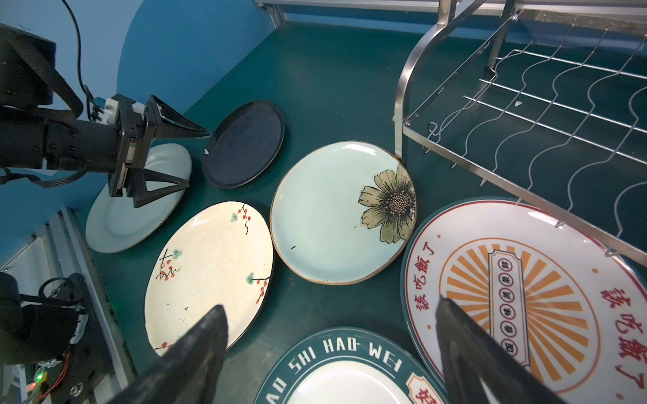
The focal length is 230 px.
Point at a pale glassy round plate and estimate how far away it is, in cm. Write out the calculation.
Location: (342, 216)
Edge pixels: (284, 262), (401, 165)
Size in the image = √((401 − 284)² + (262 − 165)²) = 152 px
Physical size ≈ 19.6 cm
Distance from the camera = focal length × physical size / size in the image = 230 × 19.6 / 152 = 29.7 cm
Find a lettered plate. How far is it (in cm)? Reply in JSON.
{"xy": [344, 365], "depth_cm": 22.7}
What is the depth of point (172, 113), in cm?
28.8
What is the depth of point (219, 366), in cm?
8.7
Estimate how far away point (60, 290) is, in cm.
37.2
